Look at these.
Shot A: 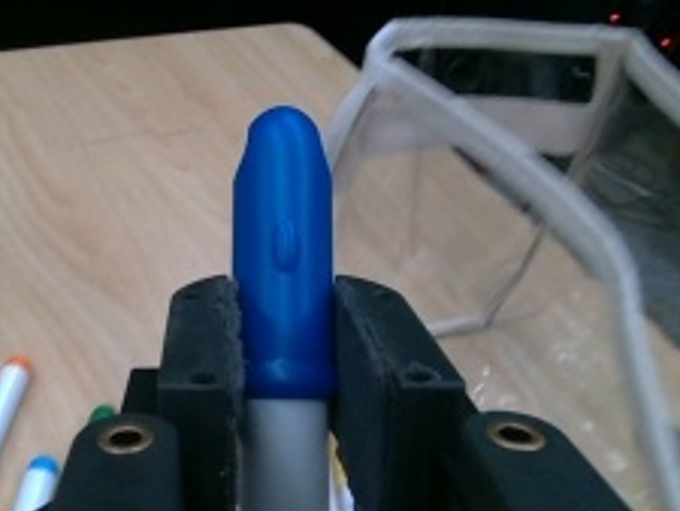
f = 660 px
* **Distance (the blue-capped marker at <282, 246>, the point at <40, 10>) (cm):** 127.5
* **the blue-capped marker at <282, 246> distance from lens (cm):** 9.8
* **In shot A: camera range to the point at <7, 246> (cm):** 39.5
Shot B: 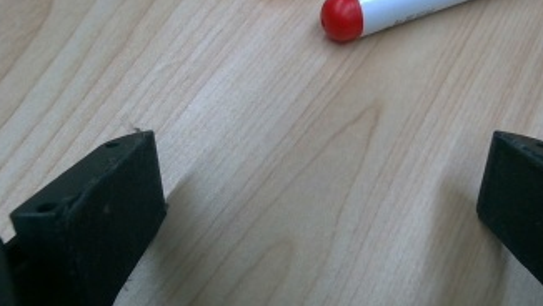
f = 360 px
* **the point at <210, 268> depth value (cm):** 9.3
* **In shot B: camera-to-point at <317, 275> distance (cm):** 9.0
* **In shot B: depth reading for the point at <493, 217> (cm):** 8.2
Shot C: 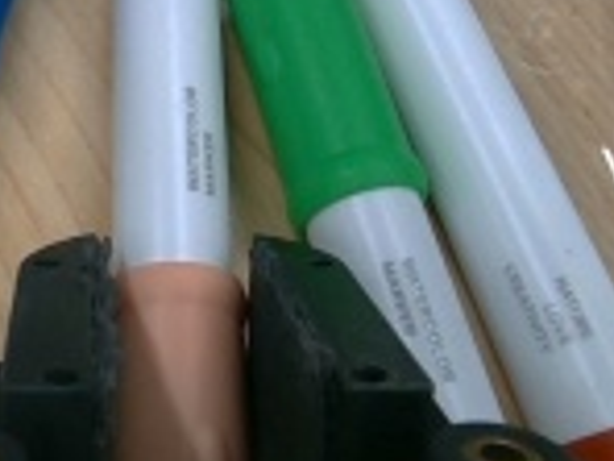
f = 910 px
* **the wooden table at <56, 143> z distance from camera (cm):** 12.2
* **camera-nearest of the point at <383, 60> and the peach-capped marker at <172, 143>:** peach-capped marker at <172, 143>
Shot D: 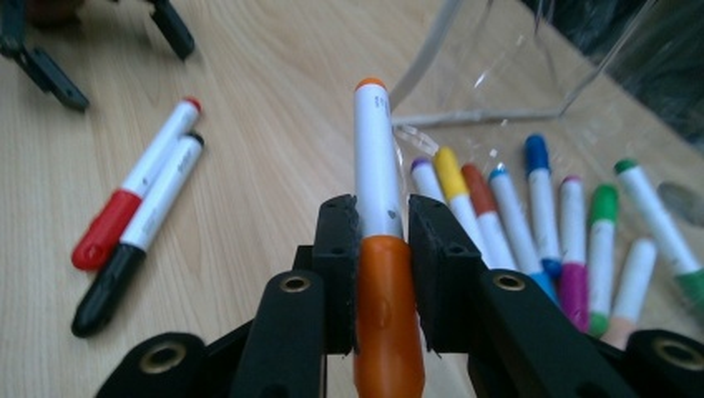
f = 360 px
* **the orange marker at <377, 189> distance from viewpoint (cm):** 12.7
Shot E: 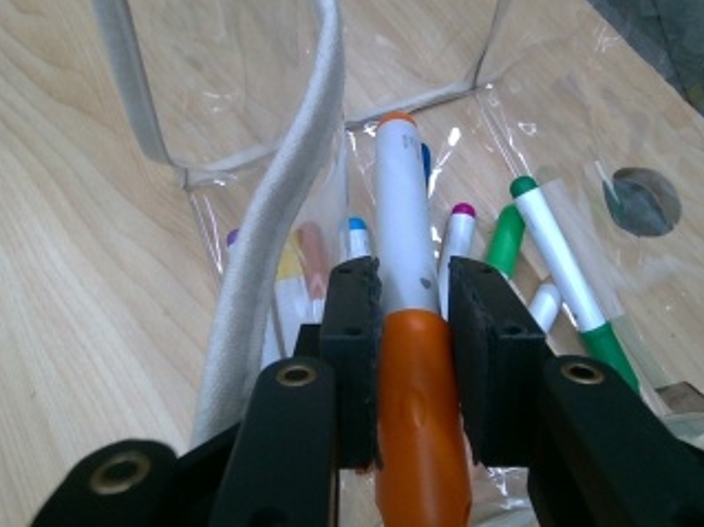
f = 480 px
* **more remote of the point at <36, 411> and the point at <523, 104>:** point at <523, 104>
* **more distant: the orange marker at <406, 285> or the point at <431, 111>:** point at <431, 111>
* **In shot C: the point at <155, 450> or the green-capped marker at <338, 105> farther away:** green-capped marker at <338, 105>
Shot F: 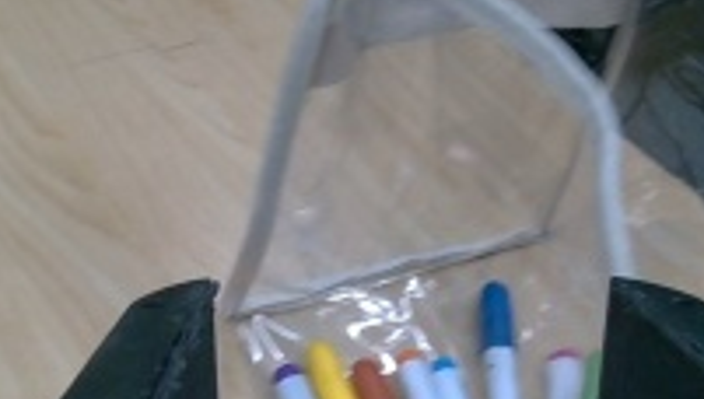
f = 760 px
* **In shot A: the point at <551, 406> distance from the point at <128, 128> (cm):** 37.1
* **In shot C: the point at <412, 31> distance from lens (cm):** 12.5
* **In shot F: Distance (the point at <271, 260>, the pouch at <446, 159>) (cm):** 14.8
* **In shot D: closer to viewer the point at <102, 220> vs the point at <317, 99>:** point at <102, 220>
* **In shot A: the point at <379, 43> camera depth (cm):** 27.4
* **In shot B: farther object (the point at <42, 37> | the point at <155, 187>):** point at <42, 37>
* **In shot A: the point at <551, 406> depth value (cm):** 42.8
